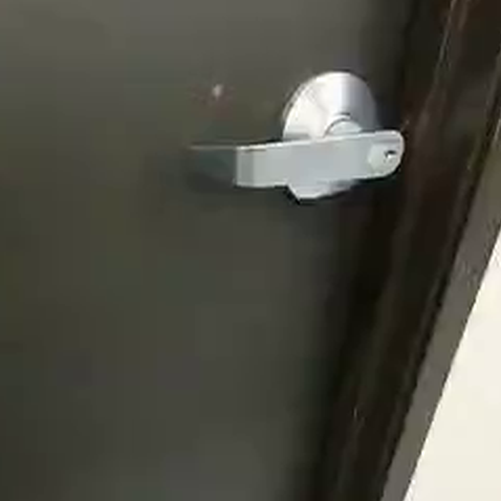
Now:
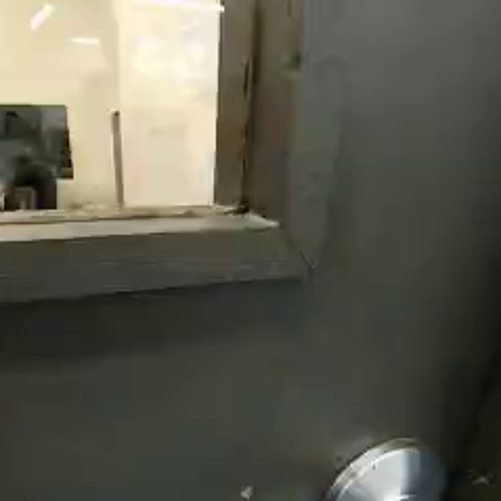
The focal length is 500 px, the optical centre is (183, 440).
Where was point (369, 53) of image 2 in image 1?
out of view
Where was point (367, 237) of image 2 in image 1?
out of view
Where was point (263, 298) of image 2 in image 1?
out of view
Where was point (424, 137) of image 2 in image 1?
out of view
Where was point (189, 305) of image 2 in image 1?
out of view
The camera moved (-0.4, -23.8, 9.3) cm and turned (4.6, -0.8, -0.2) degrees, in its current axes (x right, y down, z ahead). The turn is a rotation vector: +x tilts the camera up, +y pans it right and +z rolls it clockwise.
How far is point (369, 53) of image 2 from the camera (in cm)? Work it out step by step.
In image 1: out of view, so can't triangulate
Depth ≈ 18.2 cm
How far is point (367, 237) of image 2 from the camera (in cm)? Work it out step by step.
In image 1: out of view, so can't triangulate
Depth ≈ 21.9 cm
